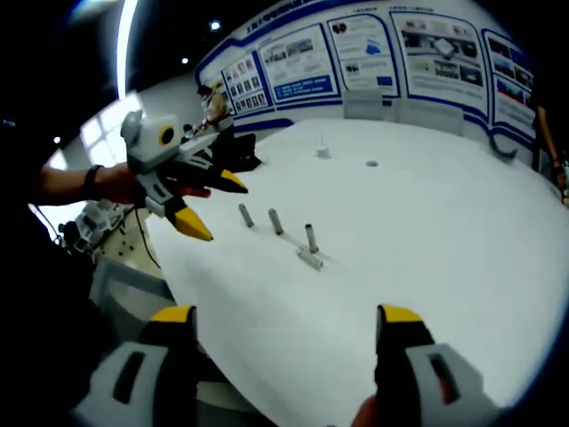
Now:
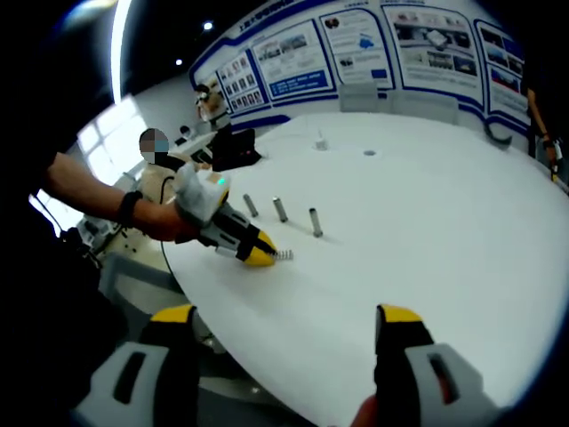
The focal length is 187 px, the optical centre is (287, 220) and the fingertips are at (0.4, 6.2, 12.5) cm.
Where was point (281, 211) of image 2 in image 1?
[276, 223]
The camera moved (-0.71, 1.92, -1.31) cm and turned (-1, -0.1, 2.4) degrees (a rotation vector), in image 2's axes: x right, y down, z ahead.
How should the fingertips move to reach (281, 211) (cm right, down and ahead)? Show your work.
Match in image 1: (276, 223)
Lens distortion: small
With the camera's turn undone = (276, 223) rotated by (1, 0.1, -2.4) degrees = (276, 220)
Disparity in y = 220 - 211 = 9 px, too small to triangulate
Depth ≈ 37.0 cm
Right of the camera = (x - centre x) × depth / focal length = (281 - 287) × 37.0 / 187 = -1.2 cm
Down from the camera = (y - centre y) × depth / focal length = (211 - 220) × 37.0 / 187 = -1.8 cm
From the fingertips = (right, down, depth) - fingertips = (-1.2, -1.8, 37.0) - (0.4, 6.2, 12.5) = (-1.6, -8.0, 24.5) cm
Between the fingers? no
